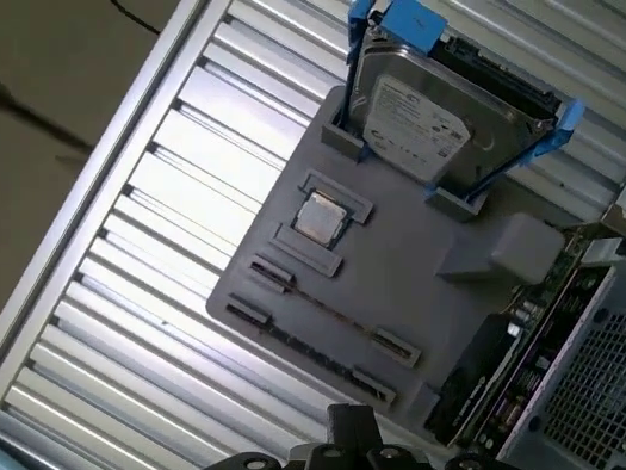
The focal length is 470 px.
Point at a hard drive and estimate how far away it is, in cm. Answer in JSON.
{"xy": [447, 116], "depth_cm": 24.9}
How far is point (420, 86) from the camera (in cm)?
23.8
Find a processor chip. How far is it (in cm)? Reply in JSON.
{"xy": [320, 220], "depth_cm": 35.6}
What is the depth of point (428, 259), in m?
0.365
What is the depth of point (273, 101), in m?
0.371
